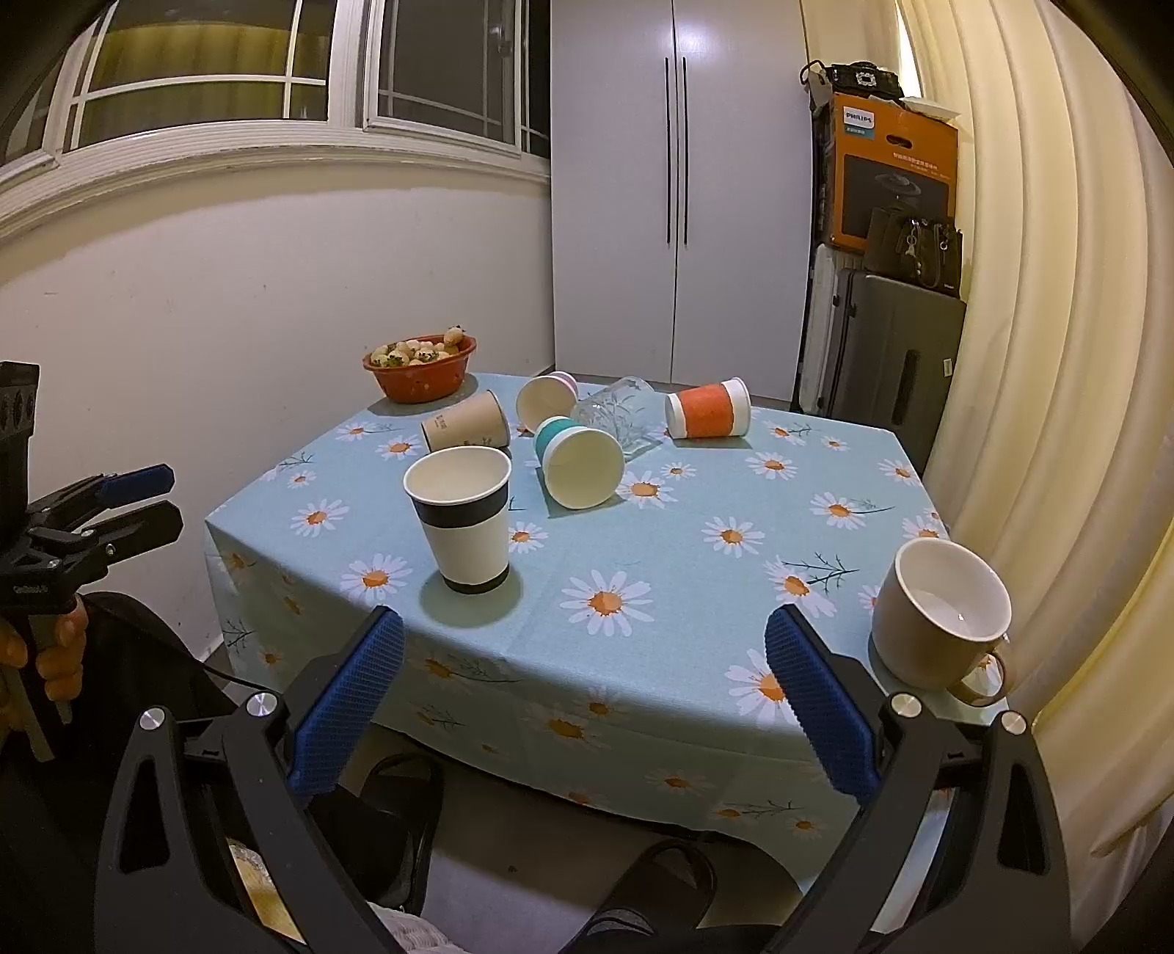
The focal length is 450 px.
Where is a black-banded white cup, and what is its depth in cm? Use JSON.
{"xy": [450, 514], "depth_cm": 27.6}
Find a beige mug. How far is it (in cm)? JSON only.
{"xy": [943, 607], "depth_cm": 25.6}
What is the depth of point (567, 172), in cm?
145.6
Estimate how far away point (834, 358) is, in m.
1.208
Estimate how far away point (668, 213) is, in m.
1.435
